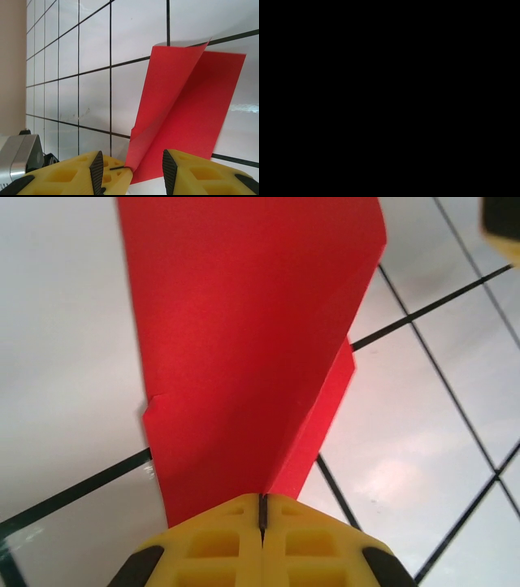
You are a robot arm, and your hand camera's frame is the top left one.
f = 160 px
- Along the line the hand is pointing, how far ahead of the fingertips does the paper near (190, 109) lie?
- 6.6 centimeters
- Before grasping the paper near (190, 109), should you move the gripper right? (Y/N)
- Y
